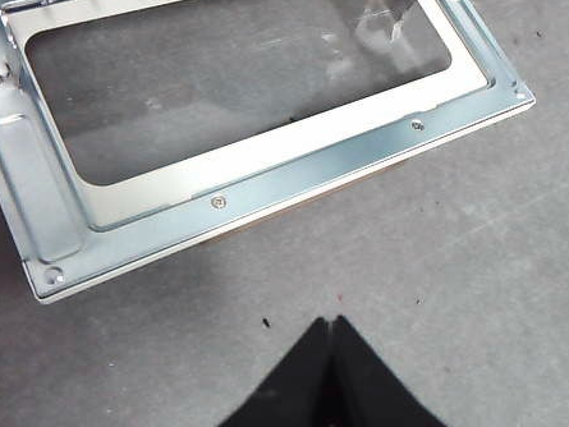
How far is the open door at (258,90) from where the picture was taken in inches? 14.2 in or so.
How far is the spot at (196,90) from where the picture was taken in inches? I'd say 13.8 in.
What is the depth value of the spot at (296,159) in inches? That's 11.9 in.
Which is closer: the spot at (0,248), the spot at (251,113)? The spot at (0,248) is nearer the lens.
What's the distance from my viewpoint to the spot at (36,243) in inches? Estimated at 10.1 in.
